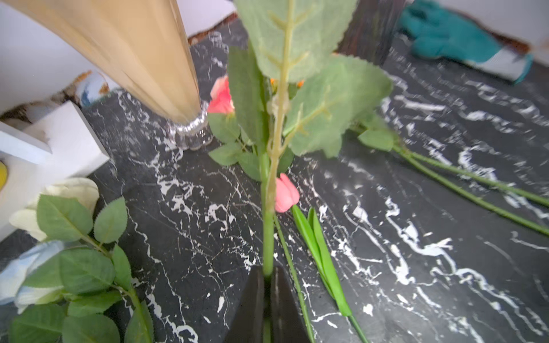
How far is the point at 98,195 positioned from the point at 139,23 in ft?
0.806

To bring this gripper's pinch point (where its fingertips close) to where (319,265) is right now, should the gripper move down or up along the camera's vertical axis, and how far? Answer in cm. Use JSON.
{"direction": "down", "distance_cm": 5.6}

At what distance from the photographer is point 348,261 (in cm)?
23.4

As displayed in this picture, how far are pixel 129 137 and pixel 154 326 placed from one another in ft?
0.876

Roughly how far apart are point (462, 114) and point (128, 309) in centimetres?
53.3

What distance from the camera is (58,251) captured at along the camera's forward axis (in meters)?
0.214

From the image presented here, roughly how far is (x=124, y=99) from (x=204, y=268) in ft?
1.090

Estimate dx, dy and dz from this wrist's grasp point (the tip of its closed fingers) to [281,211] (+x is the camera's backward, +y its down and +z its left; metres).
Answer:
(-0.146, 0.002, -0.016)

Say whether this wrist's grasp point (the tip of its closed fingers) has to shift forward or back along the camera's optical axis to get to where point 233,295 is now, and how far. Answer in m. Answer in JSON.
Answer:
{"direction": "forward", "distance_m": 0.132}

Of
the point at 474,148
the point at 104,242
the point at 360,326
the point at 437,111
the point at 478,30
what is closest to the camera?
the point at 360,326

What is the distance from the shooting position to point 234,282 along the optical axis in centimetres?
23.2

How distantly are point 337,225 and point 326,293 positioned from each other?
0.076 m

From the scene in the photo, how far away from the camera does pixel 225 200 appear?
0.273 metres

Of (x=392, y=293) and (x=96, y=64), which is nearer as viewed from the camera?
(x=96, y=64)

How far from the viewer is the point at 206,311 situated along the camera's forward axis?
0.223m

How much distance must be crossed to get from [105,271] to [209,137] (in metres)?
0.205

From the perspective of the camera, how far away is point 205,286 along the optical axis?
23.3cm

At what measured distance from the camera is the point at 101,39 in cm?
15.0

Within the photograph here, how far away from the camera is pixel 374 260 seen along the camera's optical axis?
232 mm

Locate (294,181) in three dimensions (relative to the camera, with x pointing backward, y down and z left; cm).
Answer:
(-27.8, 1.9, -3.7)

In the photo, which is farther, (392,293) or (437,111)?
(437,111)

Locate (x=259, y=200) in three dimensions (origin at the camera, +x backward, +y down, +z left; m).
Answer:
(-0.269, 0.044, 0.013)

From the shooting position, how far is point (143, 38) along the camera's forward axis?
0.530 feet

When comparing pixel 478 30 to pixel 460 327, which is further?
pixel 478 30

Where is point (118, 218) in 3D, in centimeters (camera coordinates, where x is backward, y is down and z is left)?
(-25.0, 6.3, 19.5)

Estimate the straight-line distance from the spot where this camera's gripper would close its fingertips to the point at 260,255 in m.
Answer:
0.157

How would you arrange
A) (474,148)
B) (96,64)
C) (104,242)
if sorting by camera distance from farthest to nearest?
(474,148)
(104,242)
(96,64)
